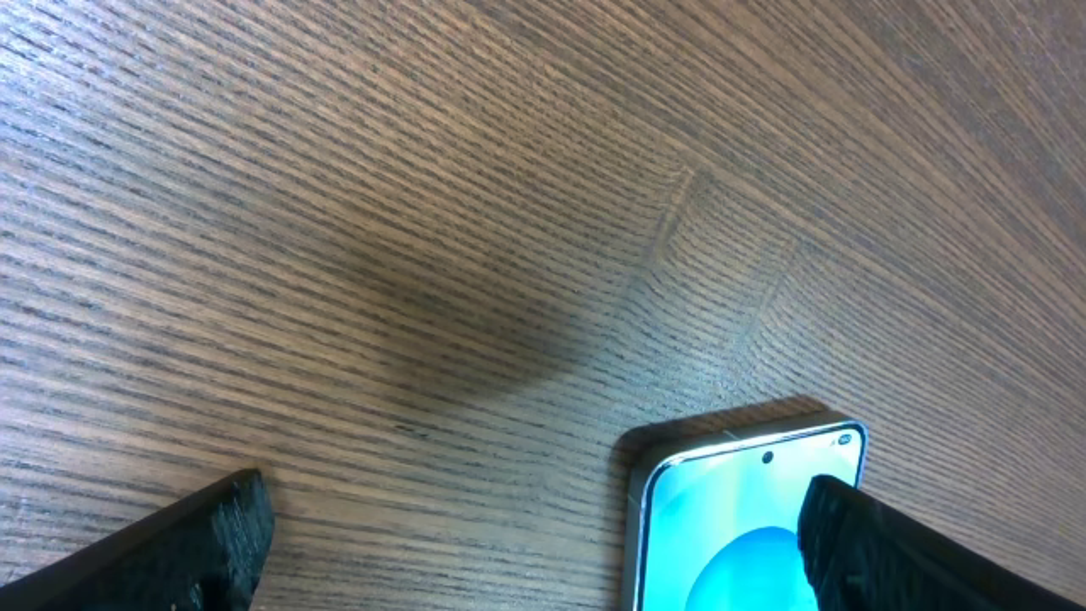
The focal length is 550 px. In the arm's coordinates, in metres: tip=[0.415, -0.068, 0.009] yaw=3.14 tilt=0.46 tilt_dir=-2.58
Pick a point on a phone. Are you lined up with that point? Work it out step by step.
Phone: pixel (718, 486)
Going straight down, the gripper lands at: (498, 446)
Gap right in the picture ≈ 0.052 m
Gap up in the picture ≈ -0.016 m
Picture right, in the arm's axes = (cos(yaw), sin(yaw)) = (cos(3.14), sin(3.14)) = (-1.000, 0.002)
Picture up, in the arm's axes = (-sin(yaw), cos(yaw)) = (-0.002, -1.000)
Move = gap right · picture right + gap up · picture up = 0.052 · (-1.000, 0.002) + (-0.016) · (-0.002, -1.000) = (-0.052, 0.016) m
Target = tip + move = (0.415, -0.068) + (-0.052, 0.016) = (0.363, -0.052) m
Length of the move = √((-0.052)² + 0.016²) = 0.054 m
Lined up (within 0.02 m)? 0.054 ≥ 0.02, so no
